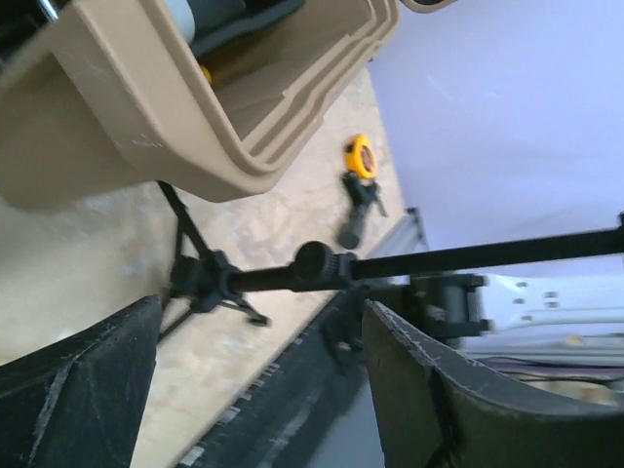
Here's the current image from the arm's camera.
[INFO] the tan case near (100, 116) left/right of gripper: Left.
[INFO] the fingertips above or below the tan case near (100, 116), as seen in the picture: Below.
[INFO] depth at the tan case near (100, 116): 11.2 centimeters.
